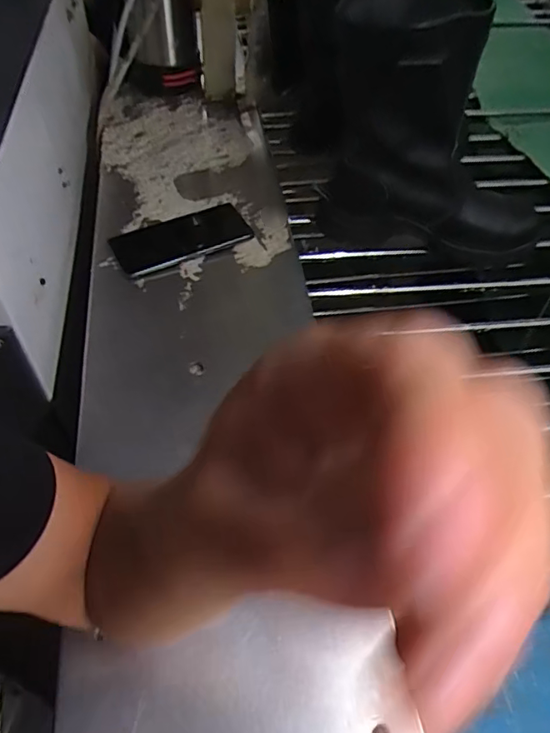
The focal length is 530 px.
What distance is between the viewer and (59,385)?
2.005 feet

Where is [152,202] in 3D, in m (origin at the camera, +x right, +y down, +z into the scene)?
(-0.165, -0.220, 0.714)

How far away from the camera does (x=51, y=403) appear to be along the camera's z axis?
608 mm

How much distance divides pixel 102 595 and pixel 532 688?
305 millimetres

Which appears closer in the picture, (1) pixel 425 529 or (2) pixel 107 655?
(1) pixel 425 529

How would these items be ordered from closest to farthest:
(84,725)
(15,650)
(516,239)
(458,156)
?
1. (84,725)
2. (15,650)
3. (516,239)
4. (458,156)

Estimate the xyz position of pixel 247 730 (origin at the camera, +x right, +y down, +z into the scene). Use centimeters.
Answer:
(-1.8, 23.6, 34.6)

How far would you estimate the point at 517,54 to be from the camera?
1.067 m

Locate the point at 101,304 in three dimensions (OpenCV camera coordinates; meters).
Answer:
(-0.192, -0.069, 0.588)

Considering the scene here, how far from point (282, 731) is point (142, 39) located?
91.4 centimetres

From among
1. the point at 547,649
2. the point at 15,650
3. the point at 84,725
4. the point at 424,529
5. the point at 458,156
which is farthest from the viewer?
the point at 458,156

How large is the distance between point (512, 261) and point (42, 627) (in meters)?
0.690

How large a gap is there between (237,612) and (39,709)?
23.7 cm

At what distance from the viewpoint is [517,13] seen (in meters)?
1.291

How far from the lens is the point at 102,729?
0.345m

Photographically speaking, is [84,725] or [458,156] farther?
[458,156]

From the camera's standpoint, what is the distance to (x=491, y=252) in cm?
68.2

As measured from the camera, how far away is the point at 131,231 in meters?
0.662

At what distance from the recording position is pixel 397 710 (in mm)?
355

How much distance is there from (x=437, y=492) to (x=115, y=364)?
1.776ft

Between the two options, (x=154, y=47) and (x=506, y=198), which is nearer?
(x=506, y=198)

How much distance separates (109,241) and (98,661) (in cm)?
46.0

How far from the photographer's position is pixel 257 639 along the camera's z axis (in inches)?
14.82
